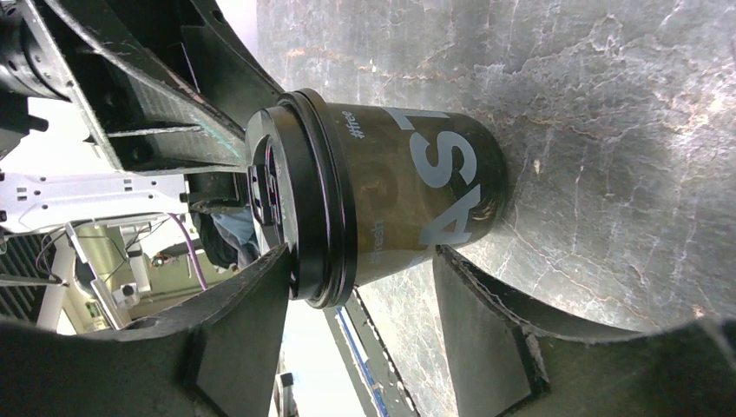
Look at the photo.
Which is nearer to us in this shot, the point at (430, 387) or the point at (660, 131)? Reply in plain English.
Answer:
Between the point at (430, 387) and the point at (660, 131), the one more in the foreground is the point at (660, 131).
Which is nearer to us in this shot, the point at (358, 241) or the point at (265, 230)? Reply in plain English.
Answer:
Between the point at (358, 241) and the point at (265, 230), the one more in the foreground is the point at (358, 241).
Which is nearer to us in this shot, the point at (43, 56) or the point at (595, 219)? Reply in plain English.
Answer:
Between the point at (43, 56) and the point at (595, 219), the one more in the foreground is the point at (595, 219).
Camera distance of the point at (613, 128)? Use centimetres. Reply in plain English.
Answer:
The camera sees the point at (613, 128) at a depth of 12.7 cm.
What's the as-the-crow-flies distance from the point at (43, 56) to the point at (358, 241)? Use centimetres. Reply in plain English.
Answer:
The Euclidean distance from the point at (43, 56) to the point at (358, 241) measures 20.2 cm.
How far would I have to move to get from the point at (430, 387) to the point at (265, 230) in a straight line? Use centimetres. Reply in plain English.
Answer:
The 3D distance between the point at (430, 387) and the point at (265, 230) comes to 18.3 cm.
